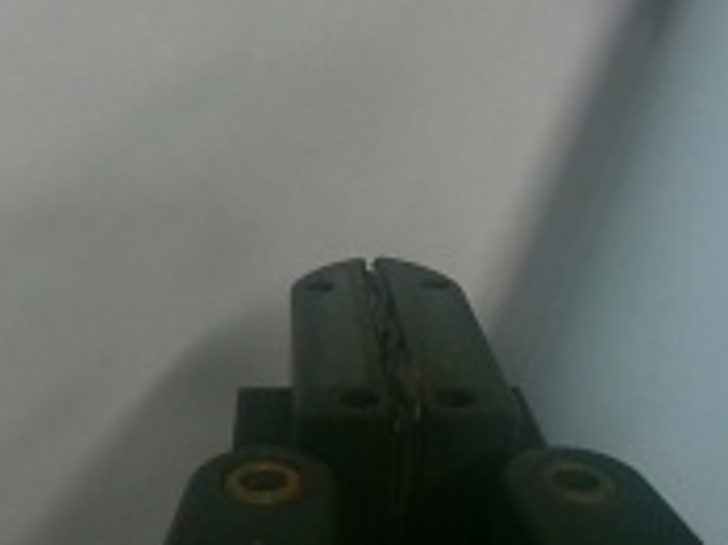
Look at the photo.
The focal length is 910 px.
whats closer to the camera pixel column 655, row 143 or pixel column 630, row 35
pixel column 655, row 143
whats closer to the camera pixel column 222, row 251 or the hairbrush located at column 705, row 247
the hairbrush located at column 705, row 247
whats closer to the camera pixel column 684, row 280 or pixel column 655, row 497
pixel column 655, row 497
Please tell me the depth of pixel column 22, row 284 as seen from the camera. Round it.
approximately 12cm
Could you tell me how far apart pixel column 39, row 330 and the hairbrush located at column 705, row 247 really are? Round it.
approximately 9cm
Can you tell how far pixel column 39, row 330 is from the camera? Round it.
approximately 12cm
